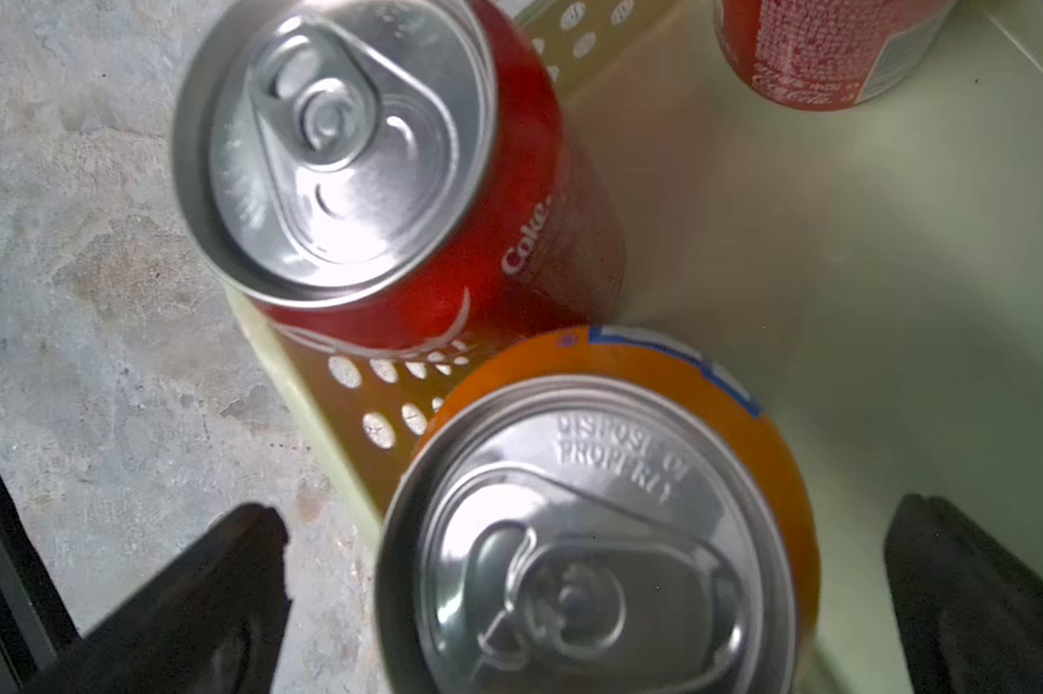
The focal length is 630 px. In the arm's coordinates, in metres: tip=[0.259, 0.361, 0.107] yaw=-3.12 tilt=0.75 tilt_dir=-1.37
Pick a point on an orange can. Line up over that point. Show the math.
Orange can: at (598, 585)
Where the gripper would land: (609, 634)
Error right in the picture ≈ 0.001 m
Error up in the picture ≈ 0.009 m
Picture right, in the arm's axes = (cos(yaw), sin(yaw)) = (cos(-3.12), sin(-3.12)) = (-1.000, -0.022)
Picture up, in the arm's axes = (-sin(yaw), cos(yaw)) = (0.022, -1.000)
Move = error right × picture right + error up × picture up = 0.001 × (-1.000, -0.022) + 0.009 × (0.022, -1.000) = (-0.001, -0.009) m
Target = tip + move = (0.259, 0.361) + (-0.001, -0.009) = (0.258, 0.352) m
Distance to move = √((-0.001)² + (-0.009)²) = 0.009 m
Lined up already (within 0.02 m)? 0.009 < 0.02, so yes
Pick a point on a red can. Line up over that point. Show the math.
Red can: at (388, 187)
Where the gripper would land: (609, 634)
Error right in the picture ≈ -0.032 m
Error up in the picture ≈ 0.062 m
Picture right, in the arm's axes = (cos(yaw), sin(yaw)) = (cos(-3.12), sin(-3.12)) = (-1.000, -0.022)
Picture up, in the arm's axes = (-sin(yaw), cos(yaw)) = (0.022, -1.000)
Move = error right × picture right + error up × picture up = -0.032 × (-1.000, -0.022) + 0.062 × (0.022, -1.000) = (0.033, -0.061) m
Target = tip + move = (0.259, 0.361) + (0.033, -0.061) = (0.292, 0.300) m
Distance to move = √(0.033² + (-0.061)²) = 0.069 m
Lined up already (within 0.02 m)? 0.069 ≥ 0.02, so no
